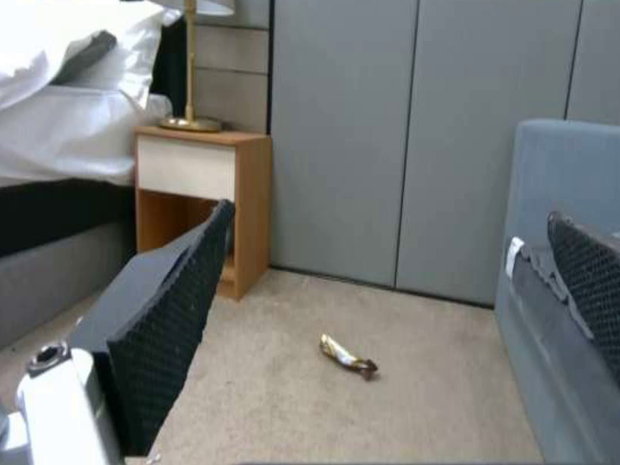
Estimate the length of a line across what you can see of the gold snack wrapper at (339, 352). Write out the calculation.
Physical span ≈ 17.4 cm
Edge pixels: (320, 341), (373, 372)
Span in pixels = √((373 - 320)² + (372 - 341)²) = 61 px
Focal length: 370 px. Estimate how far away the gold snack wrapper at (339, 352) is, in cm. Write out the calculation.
Distance = focal length · physical span / span in pixels = 370 · 17.4 / 61 = 105.5 cm
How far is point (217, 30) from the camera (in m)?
1.45
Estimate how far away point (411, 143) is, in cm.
141.2
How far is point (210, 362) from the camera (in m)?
0.98
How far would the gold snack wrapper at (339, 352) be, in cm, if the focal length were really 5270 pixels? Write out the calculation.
Distance = focal length · physical span / span in pixels = 5270 · 17.4 / 61 = 1503.2 cm
